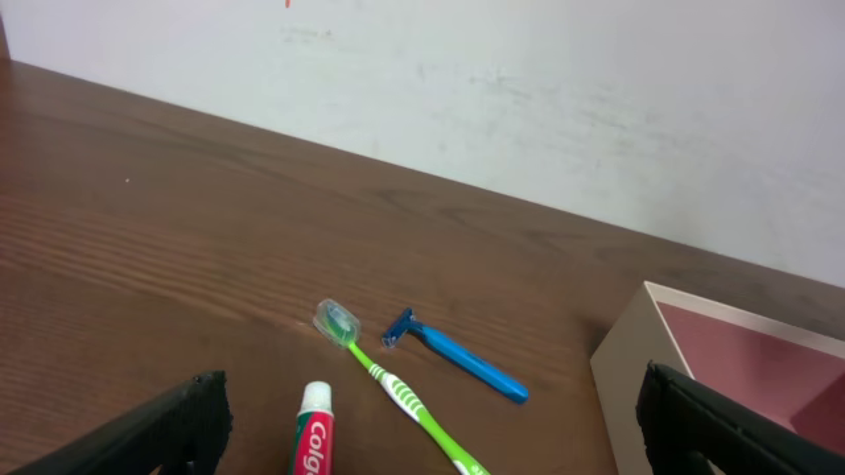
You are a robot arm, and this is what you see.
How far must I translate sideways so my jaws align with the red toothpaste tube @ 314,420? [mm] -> 62 millimetres left
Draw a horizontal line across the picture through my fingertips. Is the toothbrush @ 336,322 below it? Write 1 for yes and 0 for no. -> 0
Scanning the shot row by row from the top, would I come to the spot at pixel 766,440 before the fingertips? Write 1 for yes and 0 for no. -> 0
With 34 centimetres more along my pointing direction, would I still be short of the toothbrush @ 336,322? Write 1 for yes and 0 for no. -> 0
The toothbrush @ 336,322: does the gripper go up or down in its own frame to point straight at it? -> Down
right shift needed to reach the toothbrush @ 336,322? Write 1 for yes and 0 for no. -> 0
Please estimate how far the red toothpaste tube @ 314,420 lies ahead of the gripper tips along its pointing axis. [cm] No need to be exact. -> Approximately 10 centimetres
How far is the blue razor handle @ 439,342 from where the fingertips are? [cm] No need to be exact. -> Approximately 24 centimetres
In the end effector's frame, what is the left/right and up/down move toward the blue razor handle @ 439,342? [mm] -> 10 millimetres right, 142 millimetres down
